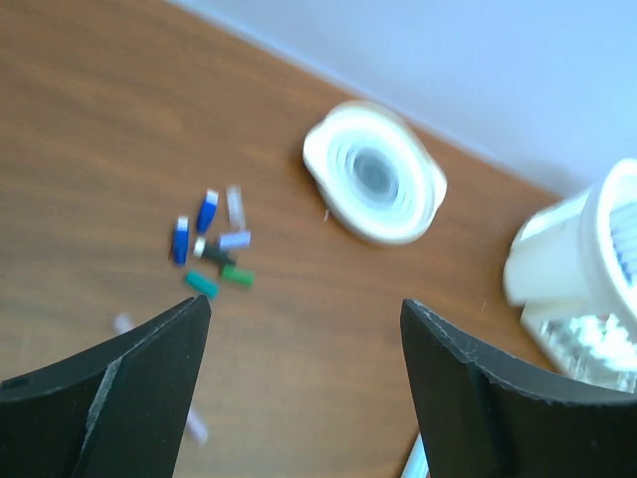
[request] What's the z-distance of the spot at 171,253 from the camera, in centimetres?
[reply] ~34.3 centimetres
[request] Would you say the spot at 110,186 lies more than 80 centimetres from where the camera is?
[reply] no
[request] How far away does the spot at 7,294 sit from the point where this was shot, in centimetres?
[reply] ~27.5 centimetres
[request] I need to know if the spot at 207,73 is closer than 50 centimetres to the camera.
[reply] yes
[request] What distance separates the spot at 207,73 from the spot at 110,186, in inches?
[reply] ~6.9 inches
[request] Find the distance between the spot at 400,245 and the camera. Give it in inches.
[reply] ~19.4 inches
